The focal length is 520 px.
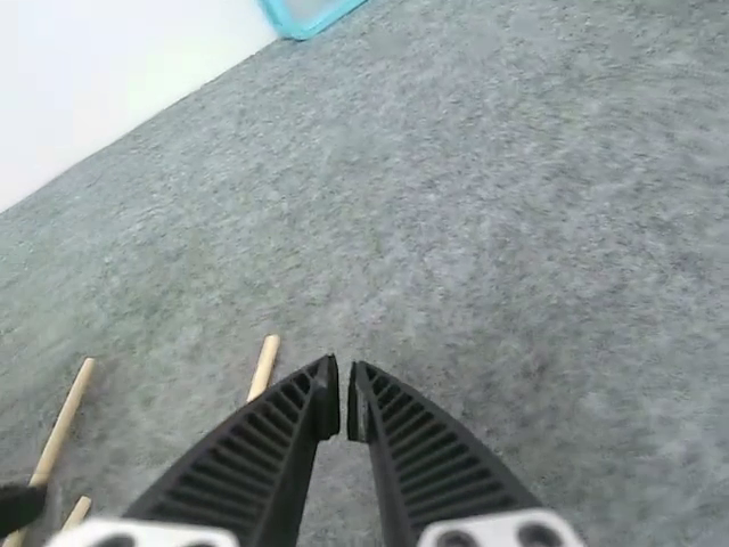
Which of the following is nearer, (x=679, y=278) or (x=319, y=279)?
(x=679, y=278)

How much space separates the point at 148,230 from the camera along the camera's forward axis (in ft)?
0.952

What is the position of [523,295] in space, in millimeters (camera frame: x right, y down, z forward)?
(64, 11, 203)

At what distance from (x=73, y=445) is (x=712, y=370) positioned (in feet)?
0.801

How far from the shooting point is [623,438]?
164 mm

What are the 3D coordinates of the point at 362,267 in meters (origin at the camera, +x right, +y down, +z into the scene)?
(0.002, 0.000, 0.233)

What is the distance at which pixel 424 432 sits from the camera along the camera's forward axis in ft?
0.316

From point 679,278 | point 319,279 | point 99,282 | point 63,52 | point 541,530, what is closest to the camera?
point 541,530

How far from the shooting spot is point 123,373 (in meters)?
0.235

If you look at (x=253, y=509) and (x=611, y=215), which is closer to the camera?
(x=253, y=509)

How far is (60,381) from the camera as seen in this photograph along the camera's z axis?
0.795ft

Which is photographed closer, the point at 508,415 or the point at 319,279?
the point at 508,415

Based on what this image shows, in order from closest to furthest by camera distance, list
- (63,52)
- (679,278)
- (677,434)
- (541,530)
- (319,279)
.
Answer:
(541,530) → (677,434) → (679,278) → (319,279) → (63,52)

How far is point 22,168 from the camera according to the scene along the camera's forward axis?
37.3 cm

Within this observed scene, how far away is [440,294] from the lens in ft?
0.700

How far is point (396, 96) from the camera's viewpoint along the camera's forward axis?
29.9cm

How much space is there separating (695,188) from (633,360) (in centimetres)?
8.2

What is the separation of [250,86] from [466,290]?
22.8cm

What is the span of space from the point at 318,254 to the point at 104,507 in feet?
0.439

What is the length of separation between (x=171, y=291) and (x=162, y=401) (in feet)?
0.195

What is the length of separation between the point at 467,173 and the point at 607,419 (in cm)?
12.7

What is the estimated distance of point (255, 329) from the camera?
22.9cm

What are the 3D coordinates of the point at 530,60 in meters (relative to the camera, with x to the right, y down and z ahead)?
(0.093, -0.112, 0.282)
